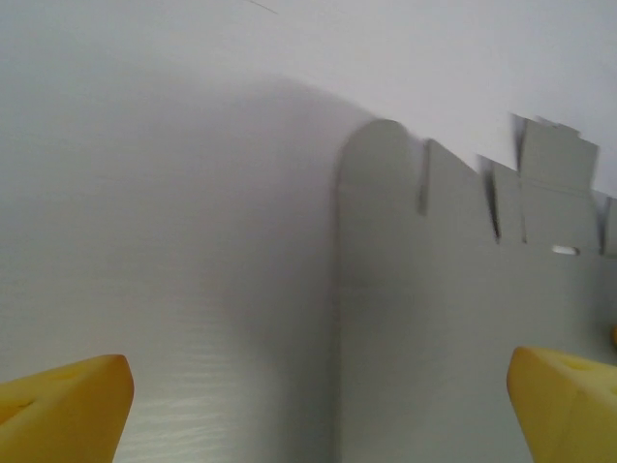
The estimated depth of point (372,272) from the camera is 18.0 cm.
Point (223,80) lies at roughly 15.2 cm from the camera.
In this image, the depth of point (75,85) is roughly 12.3 cm.
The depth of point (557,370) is 7.6 cm.
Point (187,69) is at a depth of 14.5 cm.
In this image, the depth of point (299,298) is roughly 15.6 cm.
